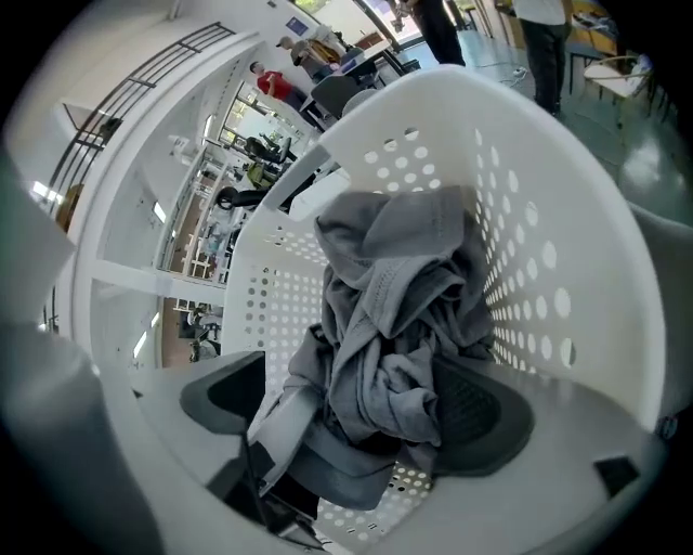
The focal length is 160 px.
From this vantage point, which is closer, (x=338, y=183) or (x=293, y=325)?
(x=293, y=325)

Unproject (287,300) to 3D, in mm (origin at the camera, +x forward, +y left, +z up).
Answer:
(230, 86, -38)

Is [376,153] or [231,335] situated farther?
[231,335]

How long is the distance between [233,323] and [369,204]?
0.20 metres

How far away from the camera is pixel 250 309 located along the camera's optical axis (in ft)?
0.62

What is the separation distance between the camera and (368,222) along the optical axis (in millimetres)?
135

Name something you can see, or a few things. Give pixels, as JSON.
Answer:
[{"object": "basket", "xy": [541, 270]}]

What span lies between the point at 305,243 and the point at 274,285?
0.07 m

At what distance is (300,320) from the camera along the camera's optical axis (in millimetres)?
237

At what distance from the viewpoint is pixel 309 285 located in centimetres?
26.5

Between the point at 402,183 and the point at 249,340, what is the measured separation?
236 millimetres

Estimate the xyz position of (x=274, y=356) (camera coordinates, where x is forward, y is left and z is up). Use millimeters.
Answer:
(195, 95, -108)

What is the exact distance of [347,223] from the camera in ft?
0.44

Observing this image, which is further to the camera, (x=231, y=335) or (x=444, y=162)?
(x=231, y=335)

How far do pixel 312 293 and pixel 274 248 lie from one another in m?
0.09

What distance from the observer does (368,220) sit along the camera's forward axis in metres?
0.14

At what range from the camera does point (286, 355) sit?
0.21 meters

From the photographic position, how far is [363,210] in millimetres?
134
